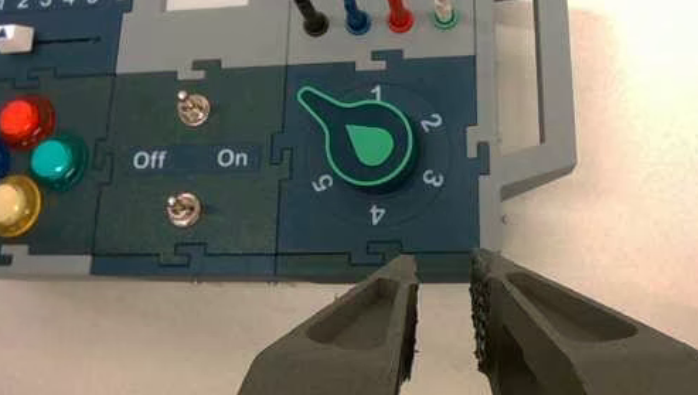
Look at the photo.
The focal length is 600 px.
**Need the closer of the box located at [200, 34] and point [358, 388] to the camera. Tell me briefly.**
Point [358, 388].

